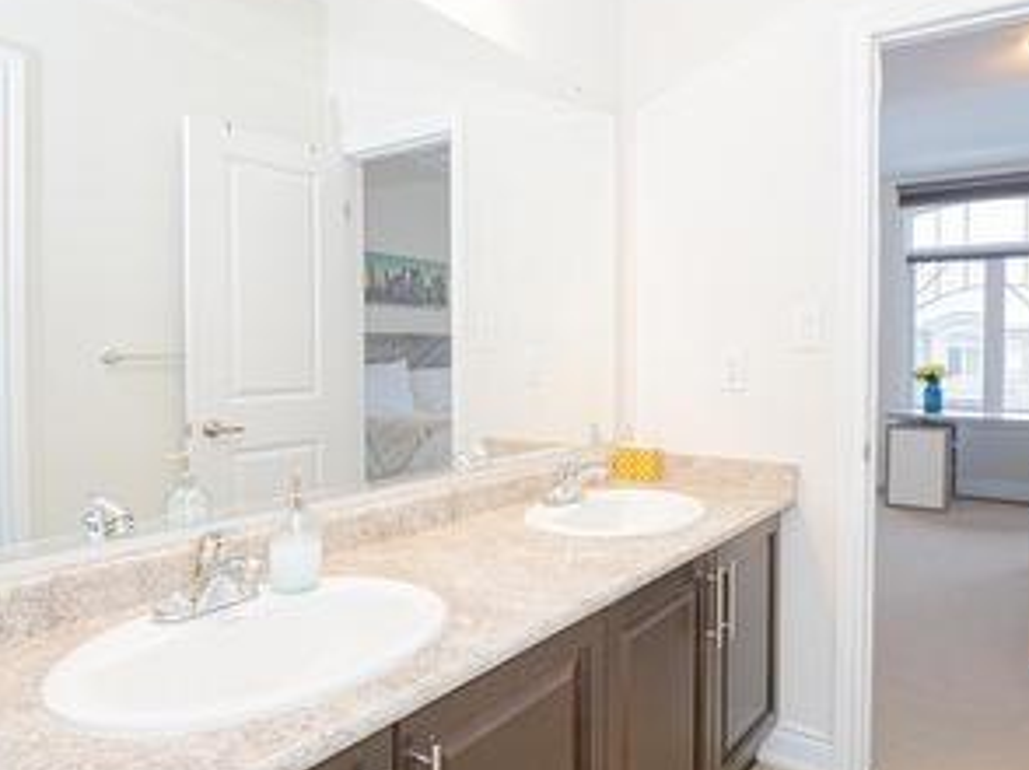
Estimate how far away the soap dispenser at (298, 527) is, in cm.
119.4
